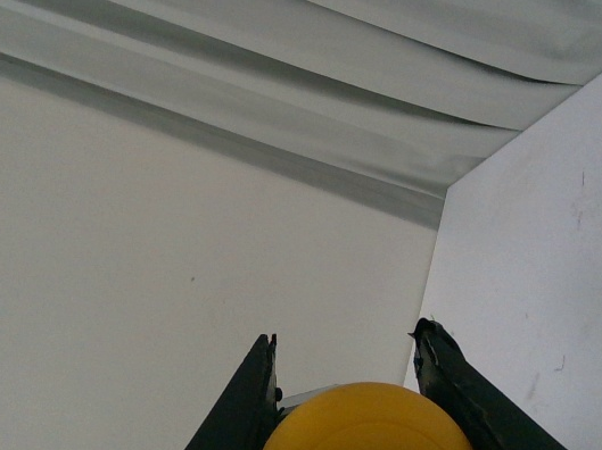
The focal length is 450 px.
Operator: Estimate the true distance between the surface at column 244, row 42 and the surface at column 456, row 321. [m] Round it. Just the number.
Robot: 0.51
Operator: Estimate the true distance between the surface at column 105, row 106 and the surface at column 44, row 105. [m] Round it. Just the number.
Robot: 0.11
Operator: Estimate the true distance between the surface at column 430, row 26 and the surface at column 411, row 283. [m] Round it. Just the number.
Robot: 0.48
